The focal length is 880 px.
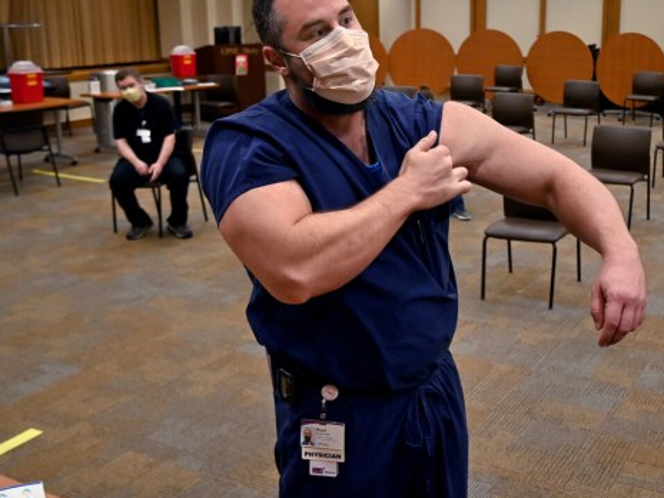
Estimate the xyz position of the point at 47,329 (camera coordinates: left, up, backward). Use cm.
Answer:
(152, -44, -488)

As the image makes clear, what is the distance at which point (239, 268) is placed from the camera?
591cm

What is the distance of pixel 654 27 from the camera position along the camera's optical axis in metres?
12.6

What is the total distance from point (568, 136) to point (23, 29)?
22.7 ft

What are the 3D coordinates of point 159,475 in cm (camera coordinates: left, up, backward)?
(64, -85, -333)

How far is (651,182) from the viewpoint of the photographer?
7736 millimetres

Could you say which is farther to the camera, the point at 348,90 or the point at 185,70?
the point at 185,70

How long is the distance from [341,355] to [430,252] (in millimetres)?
255

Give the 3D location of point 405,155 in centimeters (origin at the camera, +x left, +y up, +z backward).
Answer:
(-13, 17, -154)

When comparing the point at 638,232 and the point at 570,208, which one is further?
the point at 638,232

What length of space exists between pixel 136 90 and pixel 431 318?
17.3ft

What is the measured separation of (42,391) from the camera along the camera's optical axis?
162 inches

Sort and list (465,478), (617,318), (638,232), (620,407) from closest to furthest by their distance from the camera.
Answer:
(617,318)
(465,478)
(620,407)
(638,232)

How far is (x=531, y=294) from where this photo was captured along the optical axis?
511 cm

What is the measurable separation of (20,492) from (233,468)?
1599 millimetres

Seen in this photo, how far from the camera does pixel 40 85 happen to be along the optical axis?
9.00m

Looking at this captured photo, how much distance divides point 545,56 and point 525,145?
11.3 m

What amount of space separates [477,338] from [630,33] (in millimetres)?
8686

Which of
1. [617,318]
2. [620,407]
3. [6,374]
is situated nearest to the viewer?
[617,318]

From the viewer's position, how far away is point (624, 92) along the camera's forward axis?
466 inches

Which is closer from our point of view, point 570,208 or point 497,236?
point 570,208

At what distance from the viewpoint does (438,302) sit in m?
1.60

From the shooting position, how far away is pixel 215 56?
11449 mm
